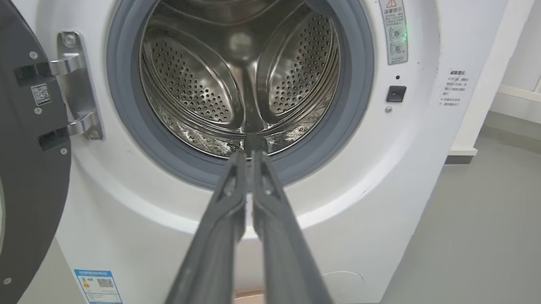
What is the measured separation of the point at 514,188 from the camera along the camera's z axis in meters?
1.038

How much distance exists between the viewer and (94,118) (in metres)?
0.356

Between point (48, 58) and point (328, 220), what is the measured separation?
452 mm

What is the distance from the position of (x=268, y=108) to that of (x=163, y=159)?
1.438ft

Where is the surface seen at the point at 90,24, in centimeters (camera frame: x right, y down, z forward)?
(-21.3, -15.2, 30.5)

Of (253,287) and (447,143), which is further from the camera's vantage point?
(253,287)

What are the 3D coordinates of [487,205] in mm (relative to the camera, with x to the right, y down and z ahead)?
(724, 179, 946)

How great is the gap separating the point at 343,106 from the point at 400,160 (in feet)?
0.387

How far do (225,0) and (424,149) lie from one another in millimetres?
531

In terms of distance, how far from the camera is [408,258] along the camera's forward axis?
2.428 ft

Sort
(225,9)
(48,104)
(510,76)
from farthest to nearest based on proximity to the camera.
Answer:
(510,76) > (225,9) > (48,104)

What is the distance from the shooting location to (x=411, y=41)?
13.64 inches

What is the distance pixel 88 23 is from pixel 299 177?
349mm

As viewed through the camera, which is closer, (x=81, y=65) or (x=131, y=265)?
(x=81, y=65)

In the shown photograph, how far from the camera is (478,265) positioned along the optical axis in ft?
2.412

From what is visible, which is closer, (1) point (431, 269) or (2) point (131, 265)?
(2) point (131, 265)

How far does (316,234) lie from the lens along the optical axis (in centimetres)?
47.5

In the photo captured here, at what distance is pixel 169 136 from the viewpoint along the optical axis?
0.445m

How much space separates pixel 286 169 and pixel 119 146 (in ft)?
0.816

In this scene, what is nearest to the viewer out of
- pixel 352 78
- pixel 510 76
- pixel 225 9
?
pixel 352 78

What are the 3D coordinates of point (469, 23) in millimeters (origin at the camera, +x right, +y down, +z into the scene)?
(233, -151, 322)

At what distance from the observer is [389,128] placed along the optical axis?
40.7cm

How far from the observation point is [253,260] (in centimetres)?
47.6
